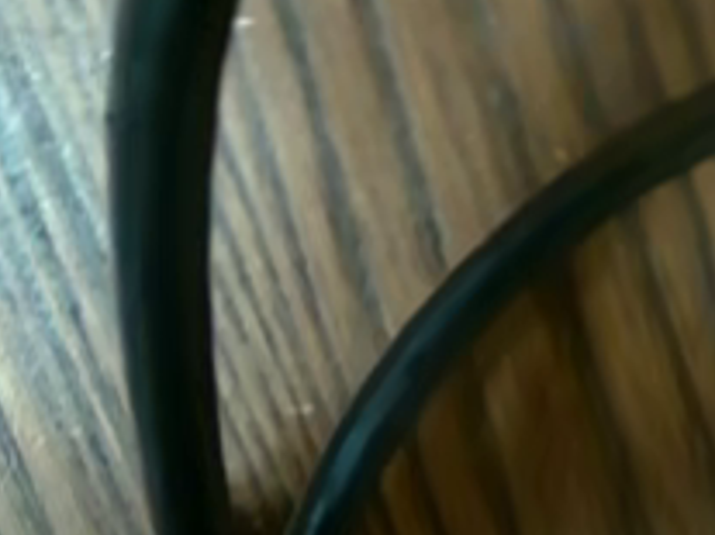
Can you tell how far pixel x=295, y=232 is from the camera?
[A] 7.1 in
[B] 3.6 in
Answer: B
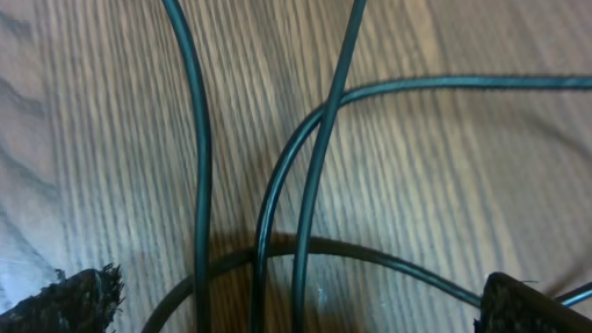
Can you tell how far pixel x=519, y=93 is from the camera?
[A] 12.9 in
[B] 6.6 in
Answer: B
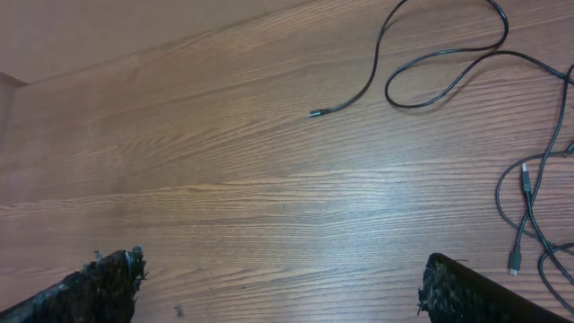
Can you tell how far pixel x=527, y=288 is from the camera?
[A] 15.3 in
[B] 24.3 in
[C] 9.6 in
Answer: A
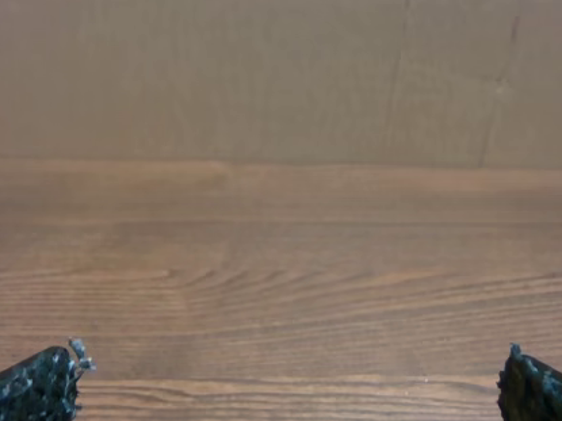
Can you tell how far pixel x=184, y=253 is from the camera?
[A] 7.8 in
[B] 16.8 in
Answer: B
